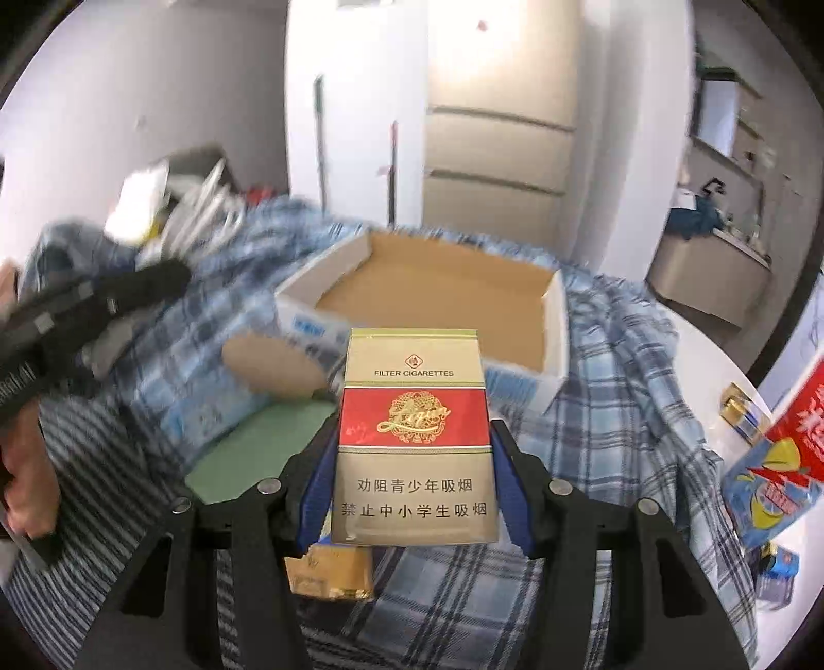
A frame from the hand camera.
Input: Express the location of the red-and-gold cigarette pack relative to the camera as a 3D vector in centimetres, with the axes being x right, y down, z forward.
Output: 0.2, 4.3, 9.7
